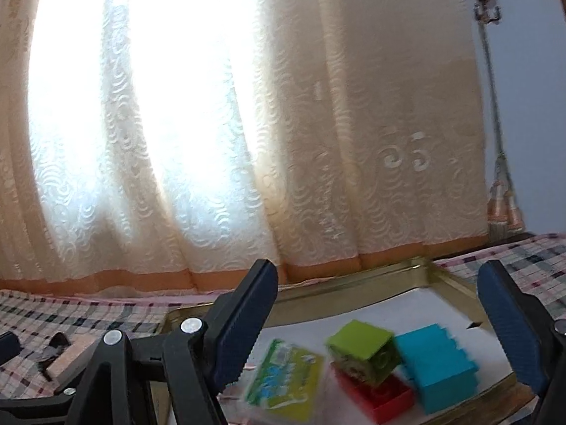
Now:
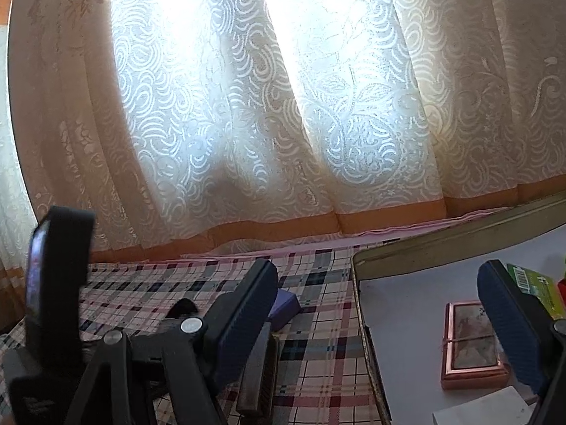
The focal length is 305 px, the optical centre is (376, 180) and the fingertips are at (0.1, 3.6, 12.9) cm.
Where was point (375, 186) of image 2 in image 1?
[216, 250]
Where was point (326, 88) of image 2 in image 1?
[174, 159]
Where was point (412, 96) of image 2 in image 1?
[242, 170]
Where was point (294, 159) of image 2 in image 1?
[149, 221]
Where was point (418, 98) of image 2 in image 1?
[249, 172]
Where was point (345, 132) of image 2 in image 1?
[187, 200]
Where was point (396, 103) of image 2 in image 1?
[228, 176]
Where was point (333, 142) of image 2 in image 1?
[179, 208]
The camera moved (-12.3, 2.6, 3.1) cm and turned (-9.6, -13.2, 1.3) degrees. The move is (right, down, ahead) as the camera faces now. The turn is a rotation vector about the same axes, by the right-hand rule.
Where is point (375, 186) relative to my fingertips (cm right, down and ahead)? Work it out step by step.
In image 1: (216, 250)
Lens distortion: too large to triangulate
Estimated depth ≈ 38.5 cm
Right of the camera = (x − centre x) × depth ÷ focal length = (375 − 376) × 38.5 ÷ 305 = -0.1 cm
Down from the camera = (y − centre y) × depth ÷ focal length = (186 − 180) × 38.5 ÷ 305 = 0.8 cm
From the fingertips = (right, down, depth) − fingertips = (-0.1, 0.8, 38.5) − (0.1, 3.6, 12.9) = (-0.2, -2.8, 25.6) cm
Would closing now pinch that exact spot? no
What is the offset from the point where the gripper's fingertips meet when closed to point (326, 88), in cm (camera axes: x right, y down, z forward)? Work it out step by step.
In image 1: (174, 159)
Lens distortion: too large to triangulate
Estimated depth ≈ 34.1 cm
Right of the camera ≈ -5.8 cm
Down from the camera ≈ -10.8 cm
From the fingertips = (right, down, depth) − fingertips = (-5.8, -10.8, 34.1) − (0.1, 3.6, 12.9) = (-5.9, -14.4, 21.2) cm
Would closing now pinch that exact spot? no
